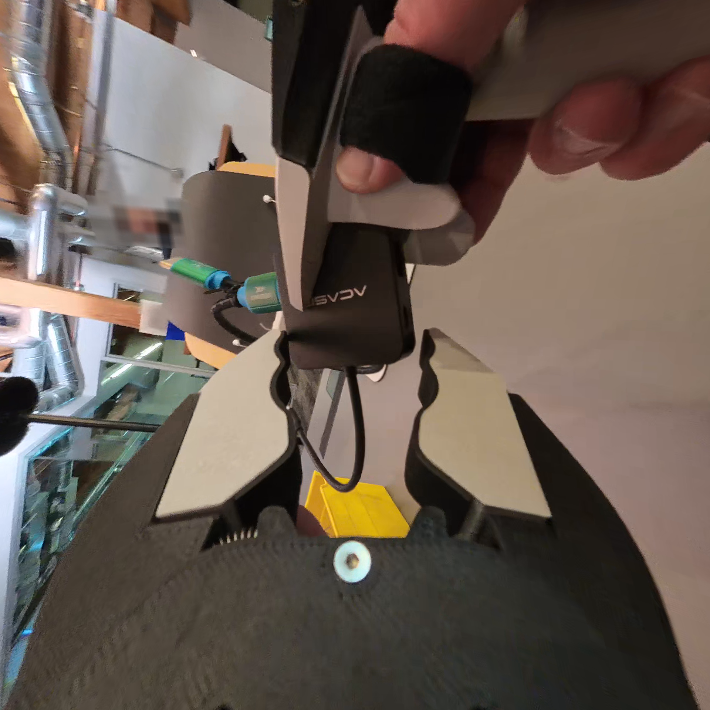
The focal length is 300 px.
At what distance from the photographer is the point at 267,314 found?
46.4cm

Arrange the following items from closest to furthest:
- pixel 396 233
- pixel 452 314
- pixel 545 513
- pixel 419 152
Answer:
pixel 545 513, pixel 419 152, pixel 396 233, pixel 452 314

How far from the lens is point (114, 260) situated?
3796mm

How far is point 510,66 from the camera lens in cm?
7.2

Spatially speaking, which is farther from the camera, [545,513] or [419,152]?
[419,152]

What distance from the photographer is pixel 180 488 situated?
0.06 meters

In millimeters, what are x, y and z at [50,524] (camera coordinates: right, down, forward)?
(-4020, 2246, 3937)

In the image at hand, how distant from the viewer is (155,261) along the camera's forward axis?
4.00m

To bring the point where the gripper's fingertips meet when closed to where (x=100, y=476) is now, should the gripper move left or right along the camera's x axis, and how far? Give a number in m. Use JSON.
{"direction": "left", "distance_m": 4.144}

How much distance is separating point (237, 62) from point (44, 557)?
7240 millimetres

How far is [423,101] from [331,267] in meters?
0.06

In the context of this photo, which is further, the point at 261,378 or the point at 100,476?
the point at 100,476

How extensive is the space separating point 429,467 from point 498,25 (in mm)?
98

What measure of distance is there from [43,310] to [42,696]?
352.1 cm

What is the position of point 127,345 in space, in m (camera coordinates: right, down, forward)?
(-3.585, -0.155, 4.700)

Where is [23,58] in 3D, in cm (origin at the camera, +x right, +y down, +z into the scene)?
(-240.8, -215.1, 216.2)

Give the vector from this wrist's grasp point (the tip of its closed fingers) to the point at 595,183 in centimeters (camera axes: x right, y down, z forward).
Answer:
(18.1, -11.8, 8.1)

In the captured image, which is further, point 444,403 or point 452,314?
point 452,314

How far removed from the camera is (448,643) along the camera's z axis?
4.1 centimetres

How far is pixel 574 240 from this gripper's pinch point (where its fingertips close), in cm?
20.7

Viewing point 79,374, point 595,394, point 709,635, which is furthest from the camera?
point 79,374

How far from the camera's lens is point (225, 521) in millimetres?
61

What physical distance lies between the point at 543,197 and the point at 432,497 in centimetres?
30.1

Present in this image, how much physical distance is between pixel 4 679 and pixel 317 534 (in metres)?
5.78

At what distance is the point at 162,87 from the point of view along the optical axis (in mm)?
3639

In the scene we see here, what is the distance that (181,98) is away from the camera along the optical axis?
372.1cm

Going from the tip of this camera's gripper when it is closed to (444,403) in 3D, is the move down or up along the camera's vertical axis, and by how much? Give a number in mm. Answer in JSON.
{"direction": "down", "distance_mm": 24}
